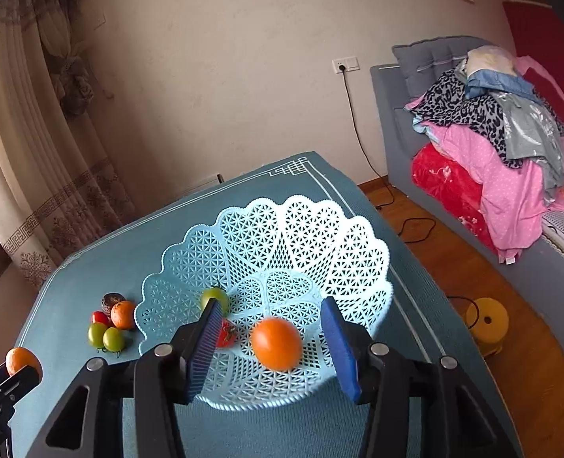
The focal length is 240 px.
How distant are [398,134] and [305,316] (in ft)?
4.92

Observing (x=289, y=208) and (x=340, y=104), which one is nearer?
(x=289, y=208)

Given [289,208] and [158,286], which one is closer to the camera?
[158,286]

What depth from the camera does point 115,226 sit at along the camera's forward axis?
1.03 m

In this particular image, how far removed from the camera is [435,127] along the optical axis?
41.08 inches

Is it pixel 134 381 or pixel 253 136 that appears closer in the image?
pixel 134 381

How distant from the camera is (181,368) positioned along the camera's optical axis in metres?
0.07

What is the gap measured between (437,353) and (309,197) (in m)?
0.28

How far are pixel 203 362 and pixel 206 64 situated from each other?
1.47 metres

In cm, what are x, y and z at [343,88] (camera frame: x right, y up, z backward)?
(39.0, 88.9, -131.6)

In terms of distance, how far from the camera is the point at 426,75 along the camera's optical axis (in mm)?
1077

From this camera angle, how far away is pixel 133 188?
4.388ft

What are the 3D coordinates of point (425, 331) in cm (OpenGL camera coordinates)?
(12.0, -8.2, -16.3)

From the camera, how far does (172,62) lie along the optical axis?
1032 mm

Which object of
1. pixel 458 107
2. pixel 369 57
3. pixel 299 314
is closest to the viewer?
pixel 299 314

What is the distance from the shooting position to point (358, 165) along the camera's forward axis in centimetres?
160.3

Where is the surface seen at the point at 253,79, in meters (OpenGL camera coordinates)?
(-0.152, 0.862, -1.203)

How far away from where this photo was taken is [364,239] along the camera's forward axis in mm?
196

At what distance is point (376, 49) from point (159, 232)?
166.7 cm

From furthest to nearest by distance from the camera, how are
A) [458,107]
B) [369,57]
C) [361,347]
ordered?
[369,57] → [458,107] → [361,347]

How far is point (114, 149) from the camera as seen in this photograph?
117.8 centimetres

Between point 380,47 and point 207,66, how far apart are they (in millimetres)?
1112

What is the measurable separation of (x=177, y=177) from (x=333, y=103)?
107.3 cm
